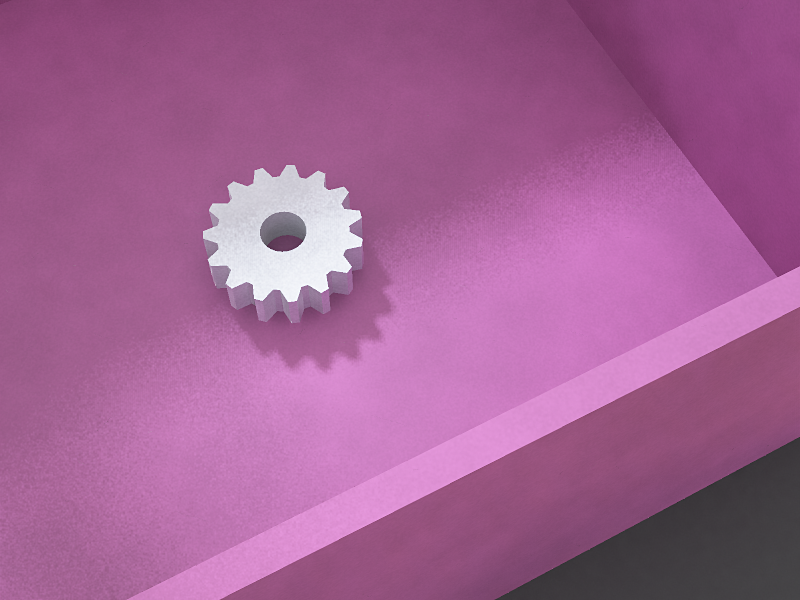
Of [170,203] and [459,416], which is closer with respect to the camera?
[459,416]

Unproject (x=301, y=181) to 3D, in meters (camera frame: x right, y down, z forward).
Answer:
(-0.030, -0.036, 0.358)

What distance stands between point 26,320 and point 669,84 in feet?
0.680

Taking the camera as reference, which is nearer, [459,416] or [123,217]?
[459,416]

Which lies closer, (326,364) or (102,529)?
(102,529)

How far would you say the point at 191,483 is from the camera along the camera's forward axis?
32.8 centimetres

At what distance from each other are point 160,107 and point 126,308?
7.3 cm

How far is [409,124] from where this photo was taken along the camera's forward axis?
0.385m

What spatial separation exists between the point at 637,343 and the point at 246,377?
0.114 metres

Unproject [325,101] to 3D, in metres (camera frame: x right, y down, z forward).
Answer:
(-0.024, -0.065, 0.389)

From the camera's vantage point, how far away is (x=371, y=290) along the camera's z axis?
1.170ft

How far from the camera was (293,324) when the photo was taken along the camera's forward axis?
13.82 inches

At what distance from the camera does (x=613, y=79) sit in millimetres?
394

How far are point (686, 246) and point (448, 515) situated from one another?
17.1 cm

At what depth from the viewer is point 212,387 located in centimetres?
34.2

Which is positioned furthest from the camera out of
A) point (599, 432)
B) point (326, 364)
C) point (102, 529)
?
point (326, 364)

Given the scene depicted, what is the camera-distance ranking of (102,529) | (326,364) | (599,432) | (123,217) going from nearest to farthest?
(599,432)
(102,529)
(326,364)
(123,217)

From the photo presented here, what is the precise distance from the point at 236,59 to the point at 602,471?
0.207m

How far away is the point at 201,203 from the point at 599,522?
15.7 cm

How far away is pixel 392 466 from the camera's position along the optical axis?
0.331m

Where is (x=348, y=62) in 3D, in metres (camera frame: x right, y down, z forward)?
(-0.017, -0.079, 0.396)

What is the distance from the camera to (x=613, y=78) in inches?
15.51

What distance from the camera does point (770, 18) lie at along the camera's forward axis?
1.014ft
